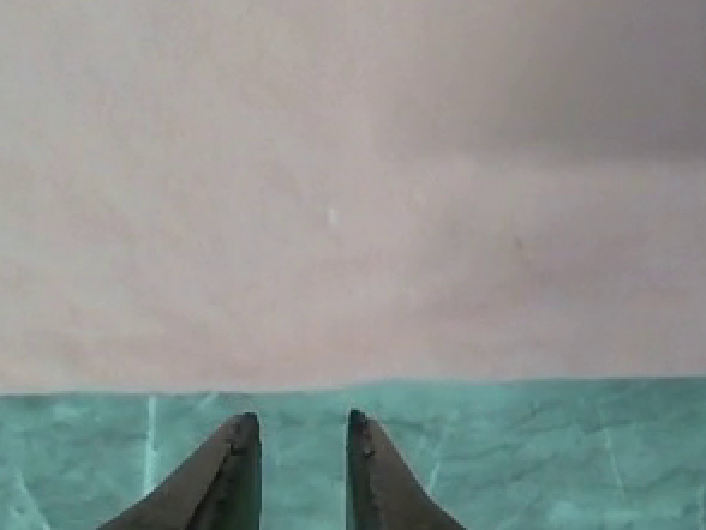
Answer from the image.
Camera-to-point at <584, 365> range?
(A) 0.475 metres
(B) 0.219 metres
B
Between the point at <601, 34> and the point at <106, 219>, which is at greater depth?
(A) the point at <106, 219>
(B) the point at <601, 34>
A
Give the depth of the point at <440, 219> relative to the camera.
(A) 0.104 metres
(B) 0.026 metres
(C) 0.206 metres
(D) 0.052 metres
C
